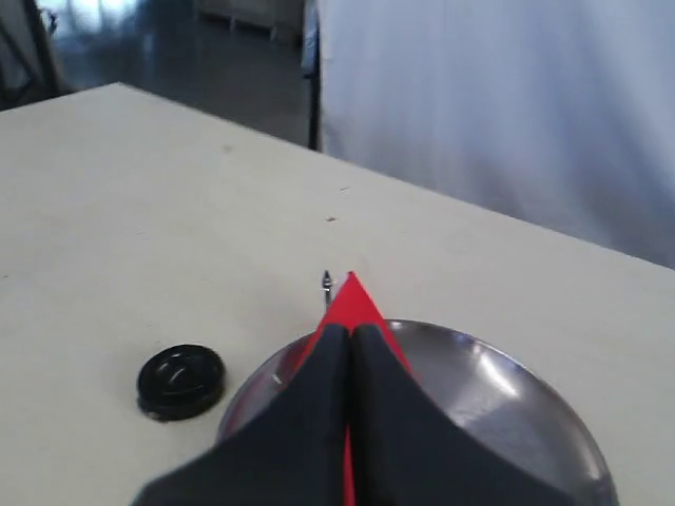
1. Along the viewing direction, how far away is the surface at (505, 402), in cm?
40.6
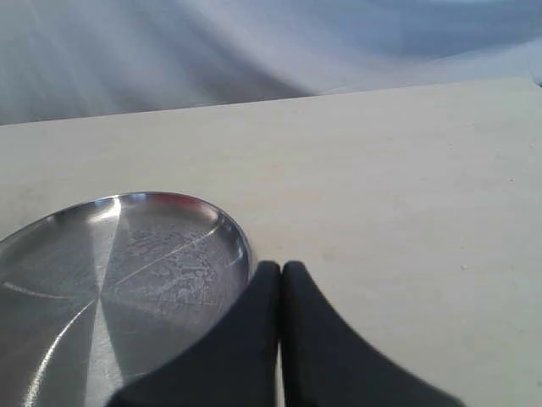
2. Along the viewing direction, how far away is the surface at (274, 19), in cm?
87.5
